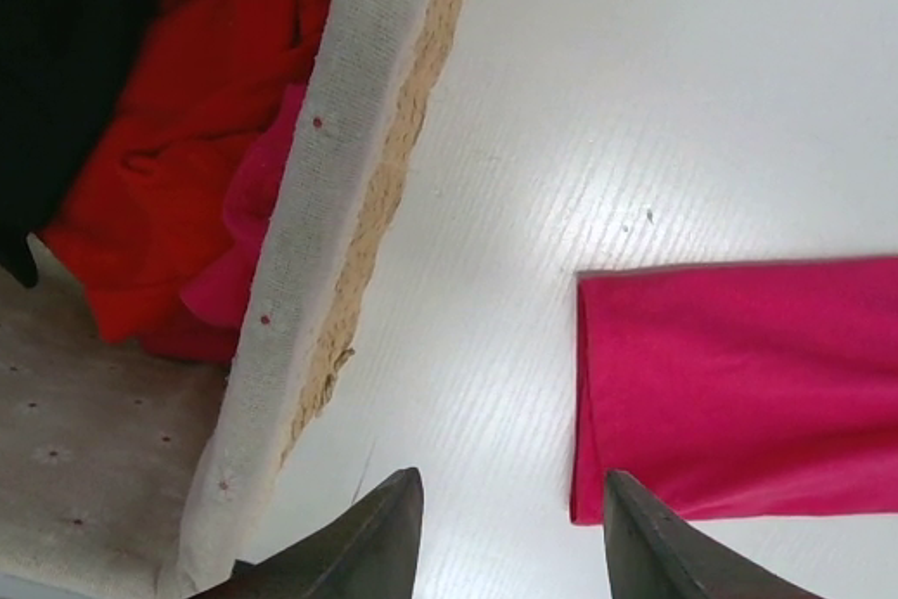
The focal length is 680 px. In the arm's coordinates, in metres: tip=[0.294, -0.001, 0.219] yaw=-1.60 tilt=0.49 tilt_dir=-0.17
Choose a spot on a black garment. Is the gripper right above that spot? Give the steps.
Black garment: pixel (38, 80)
Spot straight below the gripper: (486, 277)
Offset right in the image ≈ -0.152 m
Offset up in the image ≈ 0.088 m
Image right, in the arm's axes = (cos(yaw), sin(yaw)) = (cos(-1.60), sin(-1.60)) = (-0.029, -1.000)
Image up, in the arm's axes = (-sin(yaw), cos(yaw)) = (1.000, -0.029)
Move = offset right * image right + offset up * image up = -0.152 * (-0.029, -1.000) + 0.088 * (1.000, -0.029) = (0.092, 0.149) m
Goal = tip + move = (0.294, -0.001) + (0.092, 0.149) = (0.386, 0.148) m
Distance to move = sqrt(0.092^2 + 0.149^2) = 0.175 m
Lined up (within 0.02 m)? 0.175 >= 0.02, so no
